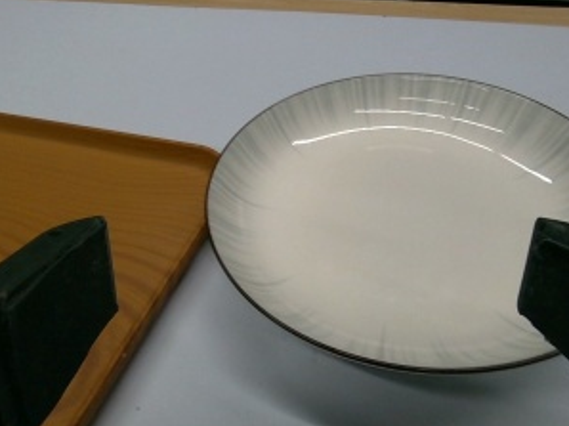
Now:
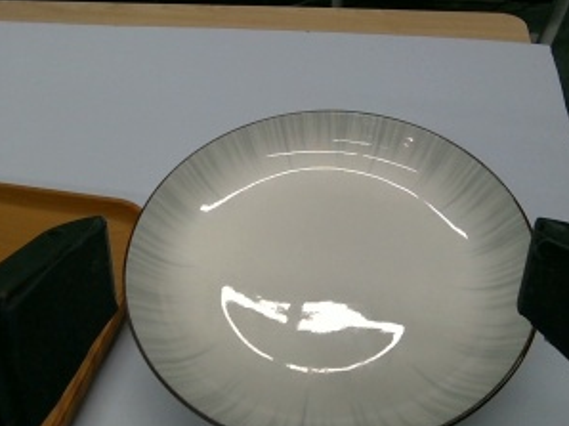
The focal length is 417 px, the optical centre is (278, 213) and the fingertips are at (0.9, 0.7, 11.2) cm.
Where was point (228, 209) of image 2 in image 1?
[304, 159]
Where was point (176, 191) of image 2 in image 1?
[256, 138]
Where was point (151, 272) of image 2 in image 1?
[231, 206]
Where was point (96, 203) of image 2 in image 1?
[175, 148]
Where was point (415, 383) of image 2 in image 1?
[499, 328]
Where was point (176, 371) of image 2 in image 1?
[257, 291]
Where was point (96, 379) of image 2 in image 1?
[174, 293]
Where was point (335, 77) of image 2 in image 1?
[411, 55]
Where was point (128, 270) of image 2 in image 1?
[211, 199]
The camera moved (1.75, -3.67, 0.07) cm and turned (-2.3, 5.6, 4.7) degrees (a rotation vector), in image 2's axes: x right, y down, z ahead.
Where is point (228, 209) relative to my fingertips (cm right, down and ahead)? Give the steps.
Match in image 1: (304, 159)
Lens distortion: small
Without the rotation = (304, 159) rotated by (2.3, -5.6, -4.7) degrees = (258, 142)
Disparity in y = 142 - 209 = -67 px
Pixels from centre = 142 - 213 = -71 px
Depth = (focal length × move down - pixels from centre × move ahead) / disparity = (417 × (-3.67) - (-71) × 0.07) / (-67) = (-1530.39 - (-4.97)) / (-67) = -1525.42 / (-67) = 22.8 cm
Right of the camera = (x - centre x) × depth / focal length = (228 - 278) × 22.8 / 417 = -2.7 cm
Down from the camera = (y - centre y) × depth / focal length = (209 - 213) × 22.8 / 417 = -0.2 cm
From the fingertips = (right, down, depth) - fingertips = (-2.7, -0.2, 22.8) - (0.9, 0.7, 11.2) = (-3.6, -0.9, 11.6) cm
Between the fingers? no
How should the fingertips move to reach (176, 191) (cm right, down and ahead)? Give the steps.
Match in image 1: (256, 138)
Lens distortion: small
Without the rotation = (256, 138) rotated by (2.3, -5.6, -4.7) degrees = (208, 123)
Disparity in y = 123 - 191 = -68 px
Pixels from centre = 123 - 213 = -90 px
Depth = (focal length × move down - pixels from centre × move ahead) / disparity = (417 × (-3.67) - (-90) × 0.07) / (-68) = (-1530.39 - (-6.3)) / (-68) = -1524.09 / (-68) = 22.4 cm
Right of the camera = (x - centre x) × depth / focal length = (176 - 278) × 22.4 / 417 = -5.5 cm
Down from the camera = (y - centre y) × depth / focal length = (191 - 213) × 22.4 / 417 = -1.2 cm
From the fingertips = (right, down, depth) - fingertips = (-5.5, -1.2, 22.4) - (0.9, 0.7, 11.2) = (-6.4, -1.9, 11.2) cm
Between the fingers? no
